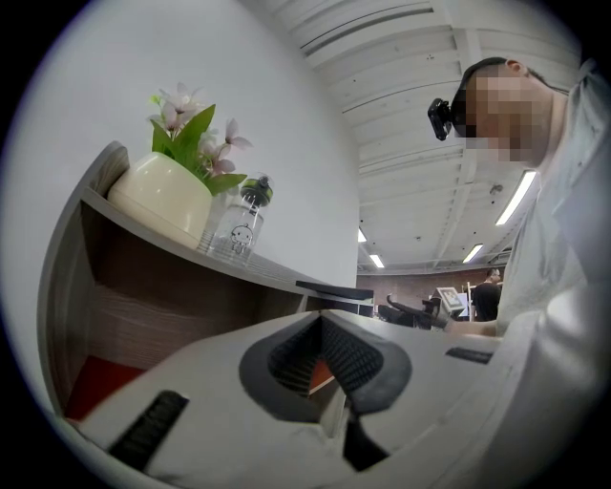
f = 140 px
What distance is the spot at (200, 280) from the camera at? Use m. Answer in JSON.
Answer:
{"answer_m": 0.212}
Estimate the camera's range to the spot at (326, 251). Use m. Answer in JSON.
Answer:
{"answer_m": 0.586}
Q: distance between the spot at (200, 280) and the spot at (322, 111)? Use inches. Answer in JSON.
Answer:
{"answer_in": 41.1}
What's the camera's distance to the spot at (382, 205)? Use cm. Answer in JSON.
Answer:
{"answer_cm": 223.3}
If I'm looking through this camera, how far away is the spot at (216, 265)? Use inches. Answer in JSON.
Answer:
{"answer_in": 5.2}
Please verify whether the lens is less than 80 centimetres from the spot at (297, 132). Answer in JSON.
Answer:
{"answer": true}
